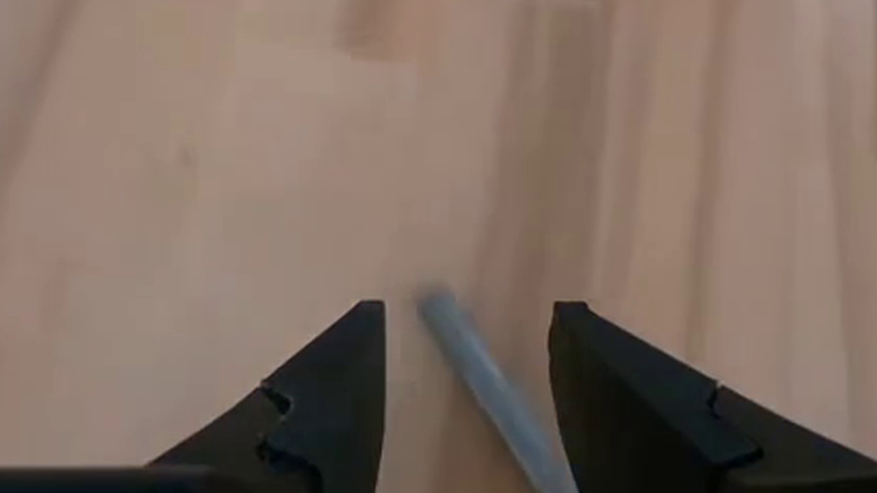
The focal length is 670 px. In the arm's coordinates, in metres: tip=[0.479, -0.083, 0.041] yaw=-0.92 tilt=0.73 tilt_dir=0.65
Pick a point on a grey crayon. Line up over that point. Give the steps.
Grey crayon: pixel (504, 419)
Going straight down, the gripper lands at: (459, 364)
Gap right in the image ~ 0.010 m
Gap up in the image ~ -0.012 m
Image right, in the arm's axes = (cos(yaw), sin(yaw)) = (cos(-0.92), sin(-0.92)) = (0.606, -0.796)
Image up, in the arm's axes = (-sin(yaw), cos(yaw)) = (0.796, 0.606)
Move = gap right * image right + gap up * image up = 0.010 * (0.606, -0.796) + (-0.012) * (0.796, 0.606) = (-0.003, -0.015) m
New position = tip + move = (0.479, -0.083) + (-0.003, -0.015) = (0.476, -0.098) m
Length of the move = sqrt((-0.003)**2 + (-0.015)**2) = 0.015 m
Lined up before moving (within 0.02 m)? 0.015 < 0.02, so yes
